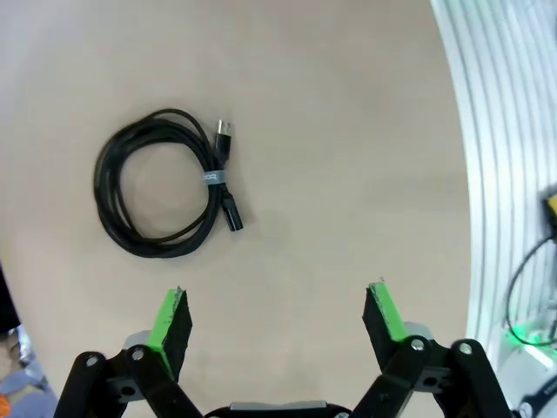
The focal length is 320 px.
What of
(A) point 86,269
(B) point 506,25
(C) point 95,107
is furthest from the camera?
(B) point 506,25

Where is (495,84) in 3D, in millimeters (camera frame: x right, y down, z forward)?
(333, -198, 373)

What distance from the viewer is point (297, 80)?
263mm

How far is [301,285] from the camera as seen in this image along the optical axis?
29.4 centimetres

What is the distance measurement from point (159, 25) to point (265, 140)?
0.165 metres

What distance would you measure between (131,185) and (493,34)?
0.555 m

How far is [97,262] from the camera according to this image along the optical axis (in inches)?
12.18

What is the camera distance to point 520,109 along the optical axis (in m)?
0.374

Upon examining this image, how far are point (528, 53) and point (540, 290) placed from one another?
0.415 m

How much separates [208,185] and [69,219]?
0.183m

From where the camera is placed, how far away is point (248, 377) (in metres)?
0.317

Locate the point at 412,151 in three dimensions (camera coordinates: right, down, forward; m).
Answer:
(0.122, -0.057, 0.266)

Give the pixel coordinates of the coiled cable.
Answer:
(161, 182)

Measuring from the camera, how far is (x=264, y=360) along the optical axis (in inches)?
12.27

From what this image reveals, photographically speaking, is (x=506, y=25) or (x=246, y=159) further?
(x=506, y=25)

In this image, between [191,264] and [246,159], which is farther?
[191,264]

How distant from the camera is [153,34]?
0.264 metres

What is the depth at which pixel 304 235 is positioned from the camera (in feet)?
0.938
